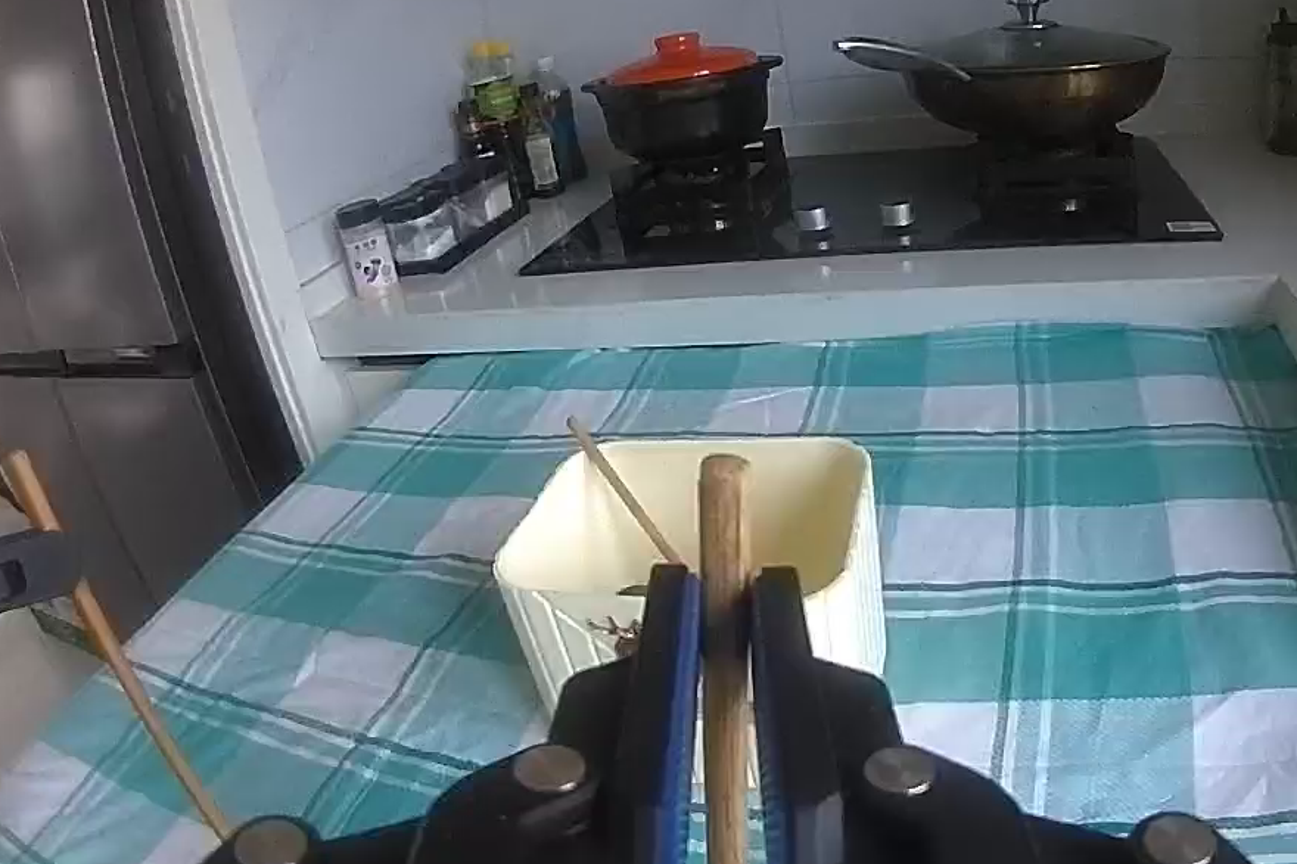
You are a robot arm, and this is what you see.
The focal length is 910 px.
Q1. Please work out how wide the red-lidded pot near (678, 103) is. (Unit: centimetres) Digits only.
A1. 20.8

Q2. Any idea how far the red-lidded pot near (678, 103) is from the fridge near (81, 304) (centimetres)? Digits only.
A2. 89.2

